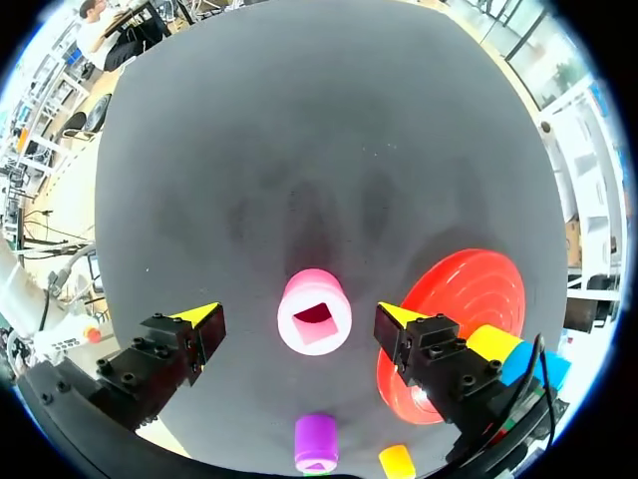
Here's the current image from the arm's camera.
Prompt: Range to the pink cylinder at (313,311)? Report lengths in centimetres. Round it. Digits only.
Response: 9

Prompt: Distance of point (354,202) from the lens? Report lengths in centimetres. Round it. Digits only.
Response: 14

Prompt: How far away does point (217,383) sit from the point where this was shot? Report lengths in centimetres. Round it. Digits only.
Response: 13

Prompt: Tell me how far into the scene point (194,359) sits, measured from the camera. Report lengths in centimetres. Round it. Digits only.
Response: 7

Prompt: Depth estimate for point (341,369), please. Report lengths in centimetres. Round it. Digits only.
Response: 13

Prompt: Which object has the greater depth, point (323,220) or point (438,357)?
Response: point (323,220)

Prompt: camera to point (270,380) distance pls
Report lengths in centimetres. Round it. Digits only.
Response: 13

